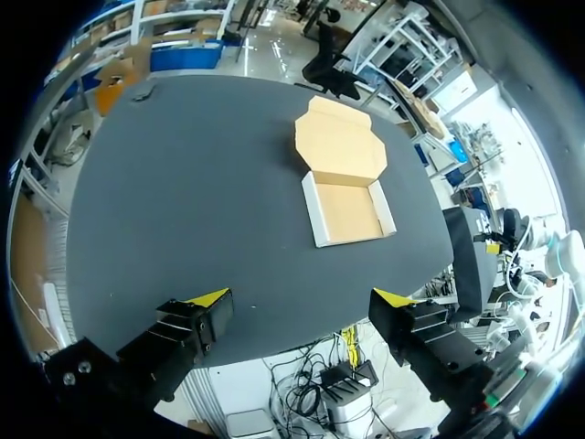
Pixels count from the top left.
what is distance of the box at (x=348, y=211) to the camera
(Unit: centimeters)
About 42.2 cm from the camera.
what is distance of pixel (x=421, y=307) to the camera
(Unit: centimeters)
About 6.6 cm from the camera.
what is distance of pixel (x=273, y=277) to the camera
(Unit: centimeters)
About 30.5 cm from the camera.
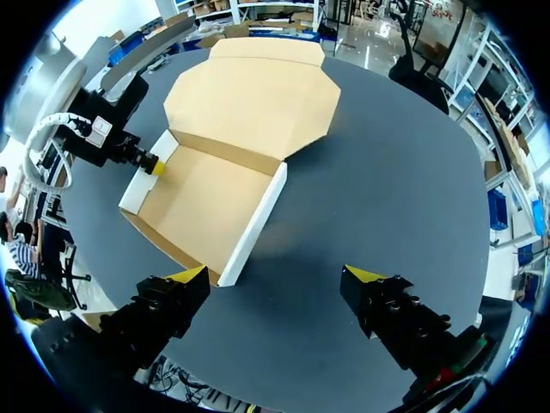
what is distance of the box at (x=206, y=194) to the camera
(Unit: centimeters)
About 22.5 cm from the camera.
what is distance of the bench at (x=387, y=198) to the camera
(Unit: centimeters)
About 21.2 cm from the camera.
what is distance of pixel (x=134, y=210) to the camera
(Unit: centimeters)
About 21.7 cm from the camera.
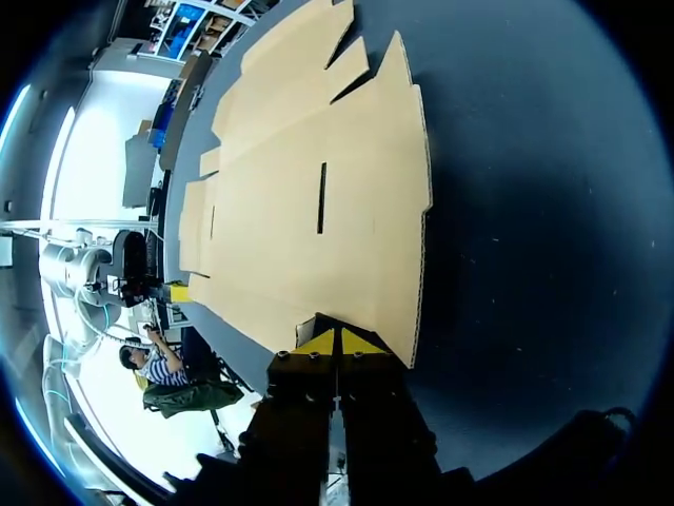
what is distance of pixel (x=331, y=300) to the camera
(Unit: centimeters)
About 12.5 cm from the camera.
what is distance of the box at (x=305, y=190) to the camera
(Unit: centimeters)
About 14.0 cm from the camera.
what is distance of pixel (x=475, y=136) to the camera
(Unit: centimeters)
About 7.6 cm from the camera.
